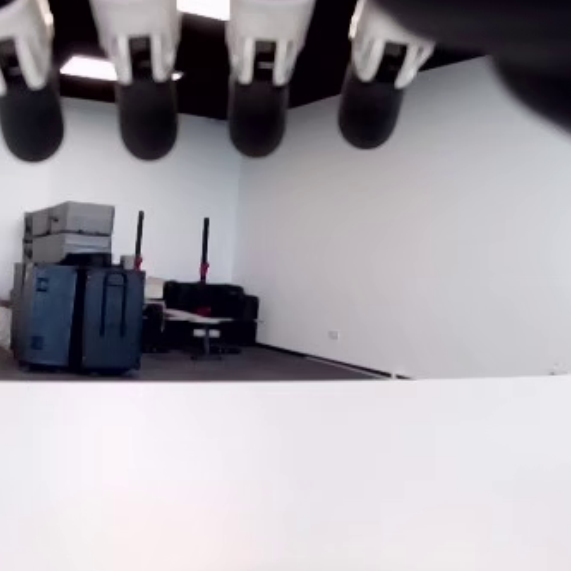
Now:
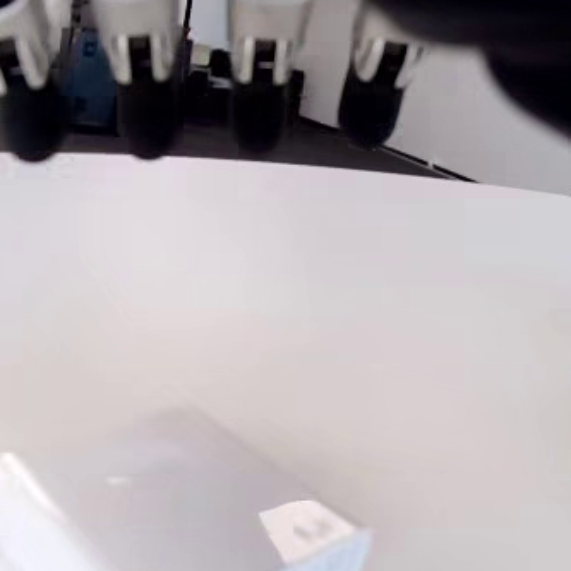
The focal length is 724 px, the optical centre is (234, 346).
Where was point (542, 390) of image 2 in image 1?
out of view
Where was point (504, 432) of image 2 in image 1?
out of view
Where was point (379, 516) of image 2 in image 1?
out of view
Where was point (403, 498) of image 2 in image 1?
out of view
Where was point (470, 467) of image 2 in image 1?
out of view
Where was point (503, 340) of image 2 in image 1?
out of view
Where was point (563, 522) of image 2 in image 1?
out of view
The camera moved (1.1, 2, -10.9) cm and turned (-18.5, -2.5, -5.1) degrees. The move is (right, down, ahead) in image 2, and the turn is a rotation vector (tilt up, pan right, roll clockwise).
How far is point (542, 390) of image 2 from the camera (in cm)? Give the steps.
In image 1: out of view, so can't triangulate
Depth by eye ≈ 28.1 cm
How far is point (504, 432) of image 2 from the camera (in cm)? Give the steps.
In image 1: out of view, so can't triangulate
Depth by eye ≈ 24.3 cm
